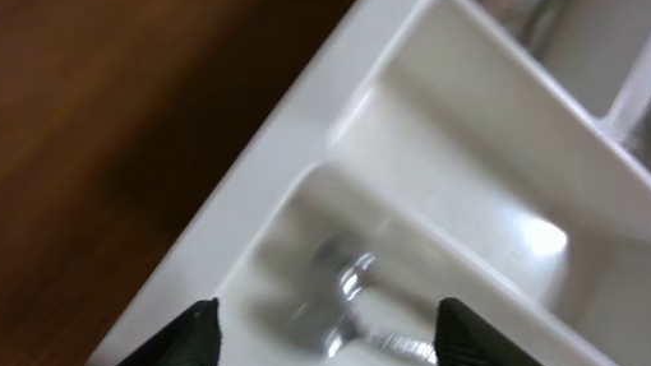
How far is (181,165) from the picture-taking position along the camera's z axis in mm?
181

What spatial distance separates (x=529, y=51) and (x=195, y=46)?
0.175 meters

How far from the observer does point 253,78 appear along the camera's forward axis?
18.9cm

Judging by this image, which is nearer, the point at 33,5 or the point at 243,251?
the point at 243,251

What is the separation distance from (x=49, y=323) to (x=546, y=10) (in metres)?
0.287

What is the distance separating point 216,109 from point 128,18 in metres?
0.052

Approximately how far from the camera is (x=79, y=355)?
170 millimetres

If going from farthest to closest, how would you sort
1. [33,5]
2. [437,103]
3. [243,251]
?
[437,103] > [33,5] > [243,251]

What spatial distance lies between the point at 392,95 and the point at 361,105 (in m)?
0.018

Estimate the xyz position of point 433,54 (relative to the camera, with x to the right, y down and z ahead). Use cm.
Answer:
(4.9, -5.9, 18.7)

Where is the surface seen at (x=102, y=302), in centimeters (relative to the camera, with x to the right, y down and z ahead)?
(-9.2, 4.9, 17.2)

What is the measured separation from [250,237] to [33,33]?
125 mm

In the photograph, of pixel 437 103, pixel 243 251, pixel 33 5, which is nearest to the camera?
pixel 243 251

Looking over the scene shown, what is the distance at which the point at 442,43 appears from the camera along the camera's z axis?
0.180 m

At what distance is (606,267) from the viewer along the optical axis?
23.6 cm

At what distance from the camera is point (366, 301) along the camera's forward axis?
0.662ft

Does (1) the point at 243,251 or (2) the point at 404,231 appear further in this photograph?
(2) the point at 404,231

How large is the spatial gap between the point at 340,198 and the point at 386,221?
0.109ft

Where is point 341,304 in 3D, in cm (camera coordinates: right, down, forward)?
(0.8, 5.8, 19.8)

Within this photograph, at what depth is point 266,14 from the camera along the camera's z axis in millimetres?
191

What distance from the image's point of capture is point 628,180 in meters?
0.191

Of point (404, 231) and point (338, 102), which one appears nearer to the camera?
point (338, 102)

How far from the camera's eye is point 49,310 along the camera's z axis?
0.167 meters
